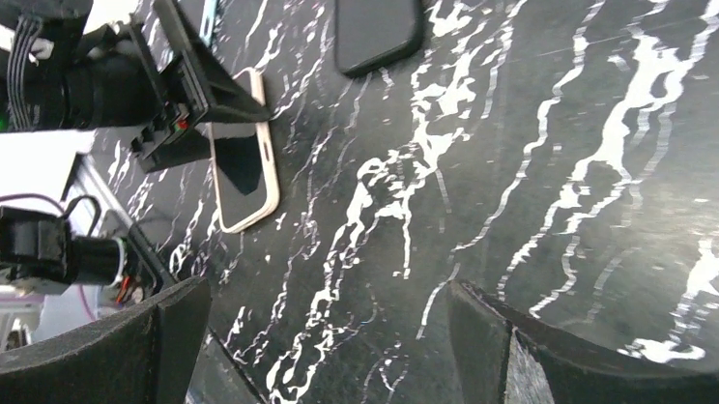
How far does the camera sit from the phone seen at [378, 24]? 30.2 centimeters
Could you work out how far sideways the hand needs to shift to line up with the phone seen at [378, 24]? right: 3.4 centimeters
